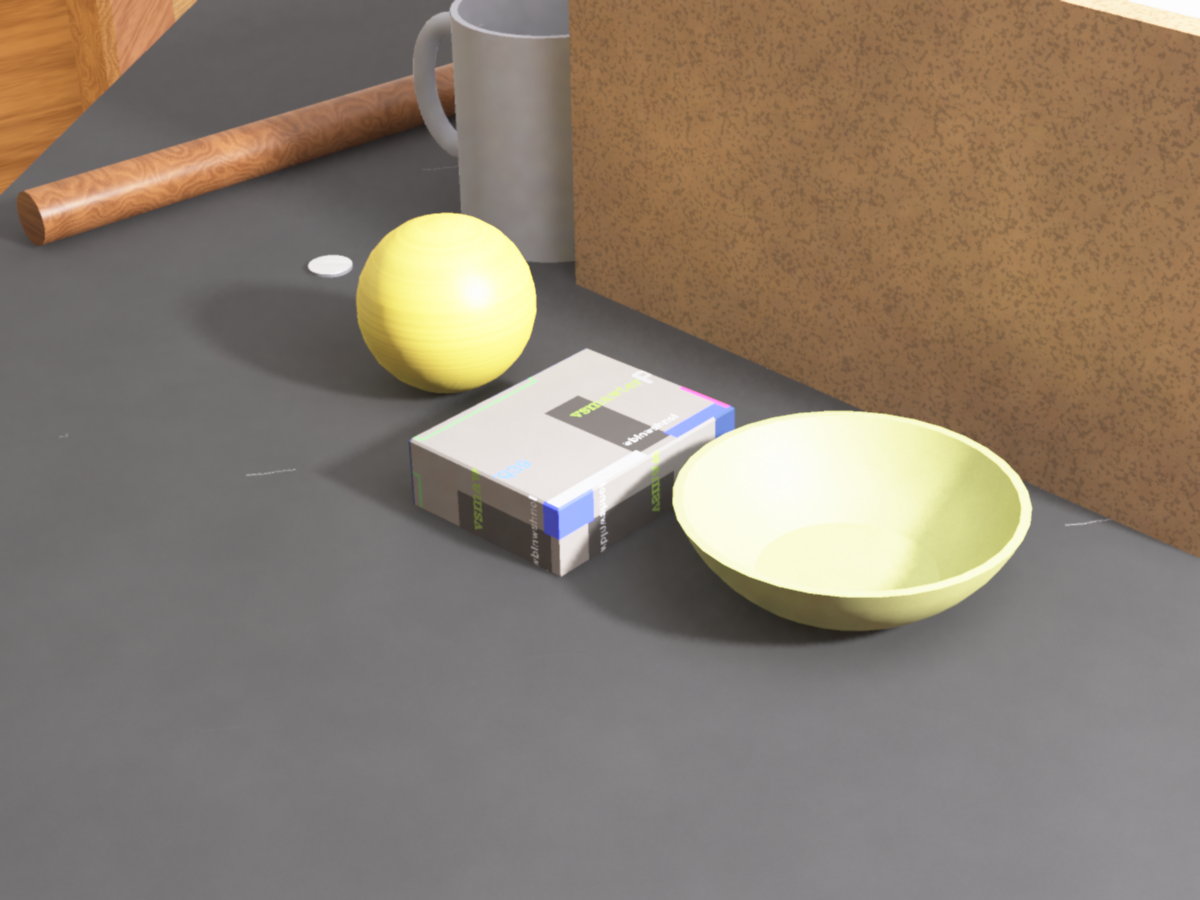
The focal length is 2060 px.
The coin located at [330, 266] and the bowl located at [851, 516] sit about 290 mm from each other.
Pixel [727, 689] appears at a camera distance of 612 mm.
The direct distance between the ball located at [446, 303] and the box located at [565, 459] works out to 89 mm.
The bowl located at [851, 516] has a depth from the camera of 684 mm.
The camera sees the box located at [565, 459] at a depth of 679 mm.
